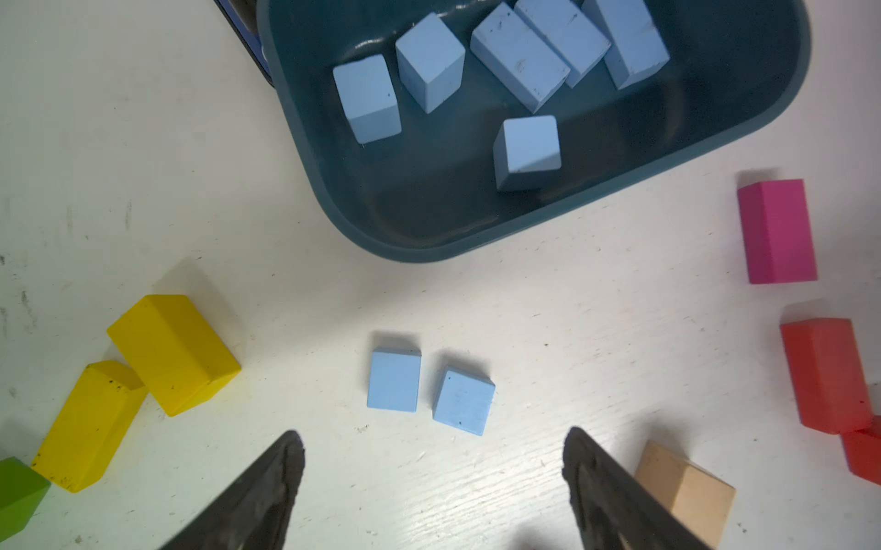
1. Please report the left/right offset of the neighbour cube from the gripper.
1.6 cm right
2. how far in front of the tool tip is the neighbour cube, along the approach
6.5 cm
